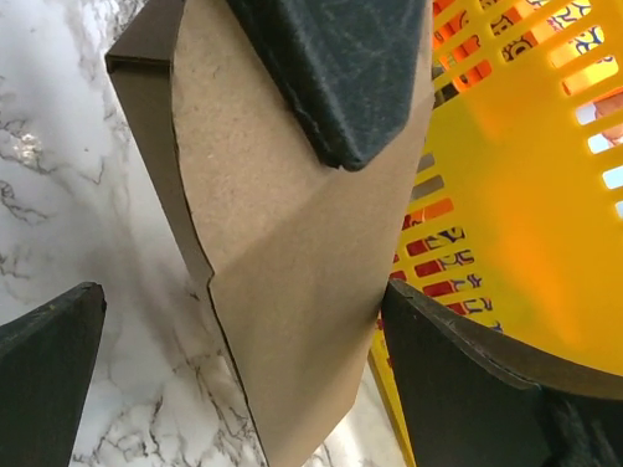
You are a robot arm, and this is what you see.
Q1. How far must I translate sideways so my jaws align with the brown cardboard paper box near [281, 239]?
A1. Should be 0.9 centimeters to the right.

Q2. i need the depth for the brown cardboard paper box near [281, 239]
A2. Depth: 7.5 centimeters.

